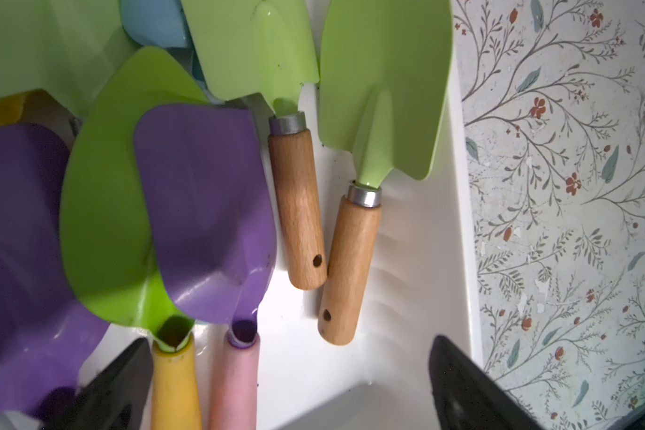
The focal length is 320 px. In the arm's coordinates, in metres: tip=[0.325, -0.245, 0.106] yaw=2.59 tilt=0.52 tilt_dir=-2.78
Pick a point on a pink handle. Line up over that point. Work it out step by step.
Pink handle: pixel (234, 398)
Spot straight below the gripper: (254, 291)
Offset right in the image ≈ -0.009 m
Offset up in the image ≈ -0.047 m
Image right, in the arm's axes = (cos(yaw), sin(yaw)) = (cos(2.59), sin(2.59)) = (-0.852, 0.524)
Image up, in the arm's axes = (-sin(yaw), cos(yaw)) = (-0.524, -0.852)
Move = offset right * image right + offset up * image up = -0.009 * (-0.852, 0.524) + (-0.047) * (-0.524, -0.852) = (0.032, 0.035) m
New position = tip + move = (0.325, -0.245) + (0.032, 0.035) = (0.357, -0.210) m
Length of the move = sqrt(0.032^2 + 0.035^2) = 0.047 m
Lined up to begin with (within 0.02 m)? 0.047 >= 0.02, so no
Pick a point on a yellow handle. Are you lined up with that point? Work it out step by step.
Yellow handle: pixel (175, 388)
Spot straight below the gripper: (254, 291)
Offset right in the image ≈ -0.033 m
Offset up in the image ≈ -0.033 m
Image right, in the arm's axes = (cos(yaw), sin(yaw)) = (cos(2.59), sin(2.59)) = (-0.852, 0.524)
Image up, in the arm's axes = (-sin(yaw), cos(yaw)) = (-0.524, -0.852)
Move = offset right * image right + offset up * image up = -0.033 * (-0.852, 0.524) + (-0.033) * (-0.524, -0.852) = (0.045, 0.011) m
New position = tip + move = (0.325, -0.245) + (0.045, 0.011) = (0.370, -0.234) m
Length of the move = sqrt(0.045^2 + 0.011^2) = 0.046 m
Lined up (within 0.02 m)? 0.046 >= 0.02, so no
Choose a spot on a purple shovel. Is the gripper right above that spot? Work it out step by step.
Purple shovel: pixel (197, 146)
Spot straight below the gripper: (254, 291)
Offset right in the image ≈ -0.023 m
Offset up in the image ≈ 0.059 m
Image right, in the arm's axes = (cos(yaw), sin(yaw)) = (cos(2.59), sin(2.59)) = (-0.852, 0.524)
Image up, in the arm's axes = (-sin(yaw), cos(yaw)) = (-0.524, -0.852)
Move = offset right * image right + offset up * image up = -0.023 * (-0.852, 0.524) + 0.059 * (-0.524, -0.852) = (-0.011, -0.062) m
New position = tip + move = (0.325, -0.245) + (-0.011, -0.062) = (0.314, -0.307) m
Length of the move = sqrt((-0.011)^2 + (-0.062)^2) = 0.063 m
Lined up (within 0.02 m)? 0.063 >= 0.02, so no
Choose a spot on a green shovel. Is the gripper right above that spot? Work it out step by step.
Green shovel: pixel (387, 27)
Spot straight below the gripper: (254, 291)
Offset right in the image ≈ 0.057 m
Offset up in the image ≈ 0.107 m
Image right, in the arm's axes = (cos(yaw), sin(yaw)) = (cos(2.59), sin(2.59)) = (-0.852, 0.524)
Image up, in the arm's axes = (-sin(yaw), cos(yaw)) = (-0.524, -0.852)
Move = offset right * image right + offset up * image up = 0.057 * (-0.852, 0.524) + 0.107 * (-0.524, -0.852) = (-0.105, -0.061) m
New position = tip + move = (0.325, -0.245) + (-0.105, -0.061) = (0.220, -0.306) m
Length of the move = sqrt((-0.105)^2 + (-0.061)^2) = 0.121 m
Lined up (within 0.02 m)? 0.121 >= 0.02, so no
